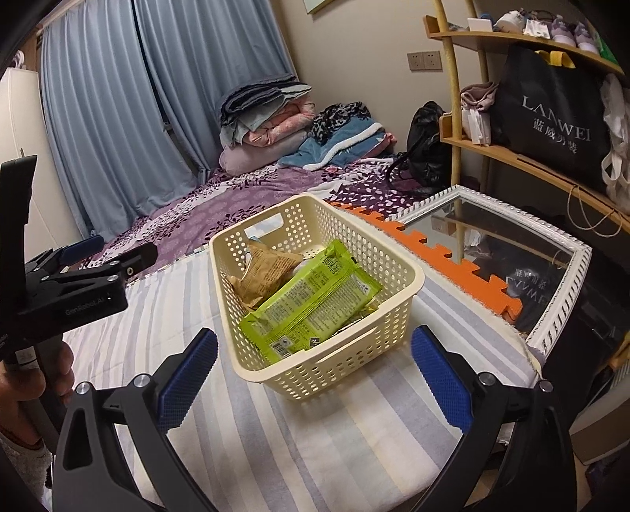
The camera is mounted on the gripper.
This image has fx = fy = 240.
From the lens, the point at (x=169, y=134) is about 47 inches away.
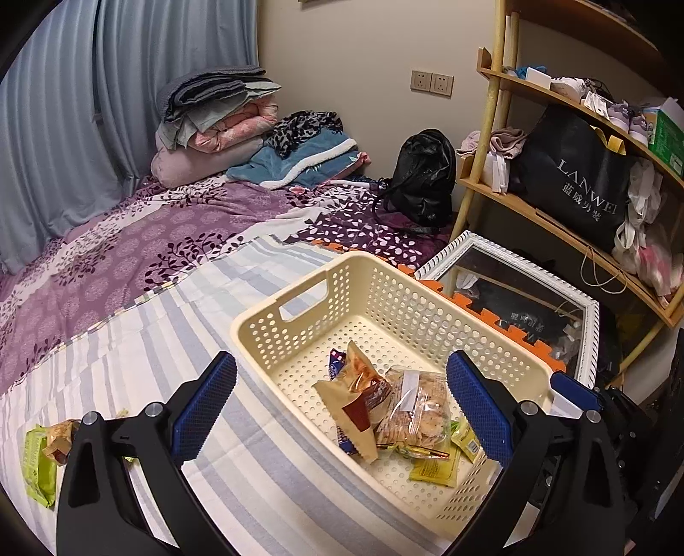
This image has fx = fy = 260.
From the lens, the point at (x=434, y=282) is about 18 inches away.
